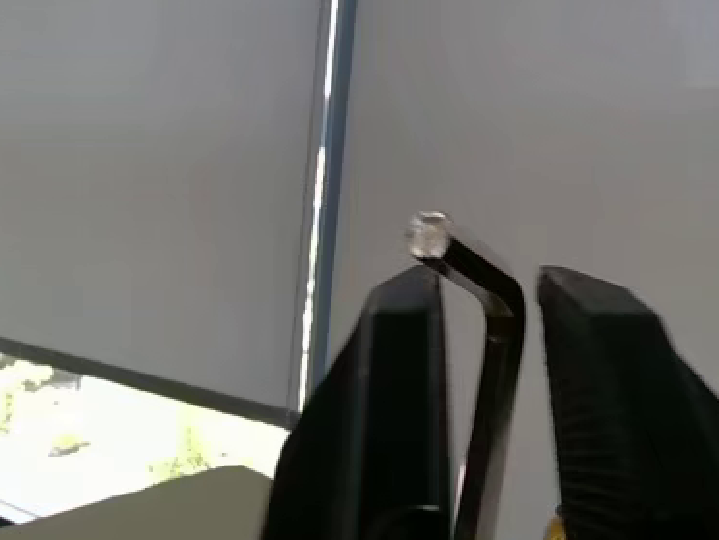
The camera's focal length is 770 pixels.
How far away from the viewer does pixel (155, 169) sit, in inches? Around 39.3 in
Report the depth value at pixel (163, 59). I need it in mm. Around 982 mm
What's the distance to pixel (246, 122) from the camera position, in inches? Around 36.2 in
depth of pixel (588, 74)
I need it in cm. Around 68.4 cm
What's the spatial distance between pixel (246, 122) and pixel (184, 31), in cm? Around 15.6 cm
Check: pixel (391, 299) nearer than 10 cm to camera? Yes
